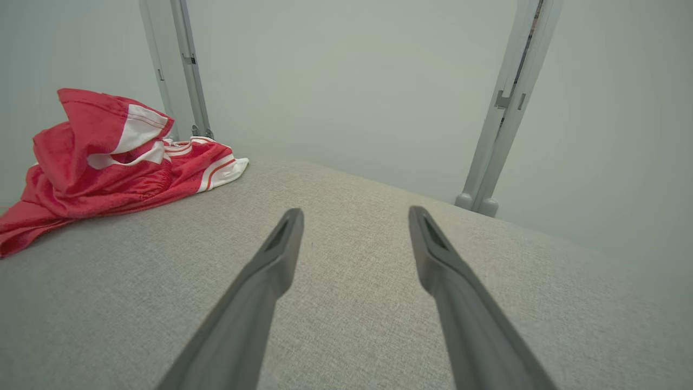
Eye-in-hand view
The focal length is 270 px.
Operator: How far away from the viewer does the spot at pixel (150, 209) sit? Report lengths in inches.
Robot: roughly 13.4 inches
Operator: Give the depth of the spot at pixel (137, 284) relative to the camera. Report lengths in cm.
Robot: roughly 23.8 centimetres
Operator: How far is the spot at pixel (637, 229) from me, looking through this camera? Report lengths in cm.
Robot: roughly 52.7 centimetres
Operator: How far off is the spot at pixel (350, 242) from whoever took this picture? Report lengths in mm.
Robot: roughly 300 millimetres
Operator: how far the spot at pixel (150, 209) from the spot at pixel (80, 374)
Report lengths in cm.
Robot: roughly 21.2 centimetres
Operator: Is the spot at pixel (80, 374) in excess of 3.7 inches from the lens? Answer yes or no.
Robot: yes
